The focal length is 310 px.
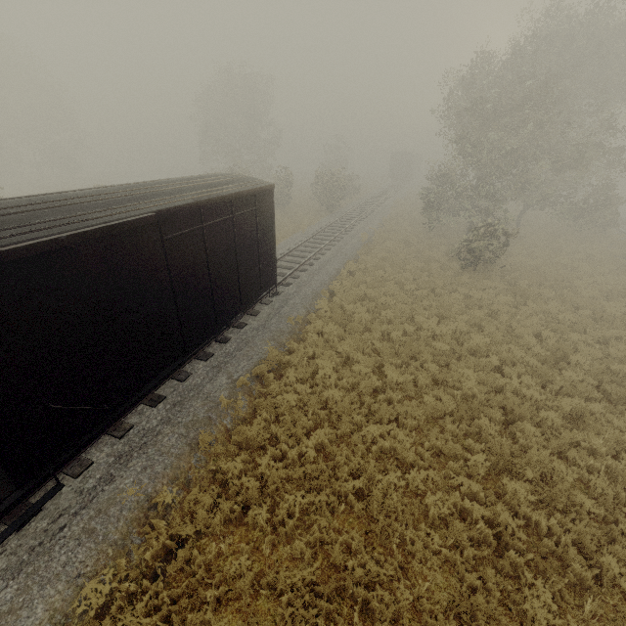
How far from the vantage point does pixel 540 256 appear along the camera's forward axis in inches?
840

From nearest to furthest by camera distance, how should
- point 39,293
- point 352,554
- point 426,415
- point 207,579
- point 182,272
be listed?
point 39,293
point 207,579
point 352,554
point 182,272
point 426,415

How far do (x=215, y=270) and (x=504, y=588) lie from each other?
9.00 metres

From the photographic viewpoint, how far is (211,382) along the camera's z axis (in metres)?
9.12

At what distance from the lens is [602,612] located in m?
4.78

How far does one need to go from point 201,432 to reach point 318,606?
422 cm

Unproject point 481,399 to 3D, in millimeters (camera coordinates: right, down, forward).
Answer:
(4940, 2534, 9164)

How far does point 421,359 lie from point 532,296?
9.19 meters

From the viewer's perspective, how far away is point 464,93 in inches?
840

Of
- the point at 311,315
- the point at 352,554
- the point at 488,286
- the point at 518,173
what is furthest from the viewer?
the point at 518,173

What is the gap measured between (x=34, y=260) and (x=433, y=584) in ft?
26.4

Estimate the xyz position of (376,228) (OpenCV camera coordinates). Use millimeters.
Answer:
(5398, -7239, 26781)

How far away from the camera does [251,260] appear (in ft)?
33.8

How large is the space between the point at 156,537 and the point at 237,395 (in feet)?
11.8

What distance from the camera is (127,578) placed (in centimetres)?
536

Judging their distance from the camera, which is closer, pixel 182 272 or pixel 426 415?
pixel 182 272

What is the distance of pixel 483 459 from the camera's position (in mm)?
7113

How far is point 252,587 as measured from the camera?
17.8ft

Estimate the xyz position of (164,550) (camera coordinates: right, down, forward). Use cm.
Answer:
(-277, 443, 585)

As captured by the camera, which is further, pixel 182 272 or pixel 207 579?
pixel 182 272

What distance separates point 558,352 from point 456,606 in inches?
357

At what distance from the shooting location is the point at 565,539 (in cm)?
591

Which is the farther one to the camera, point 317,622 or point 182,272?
point 182,272
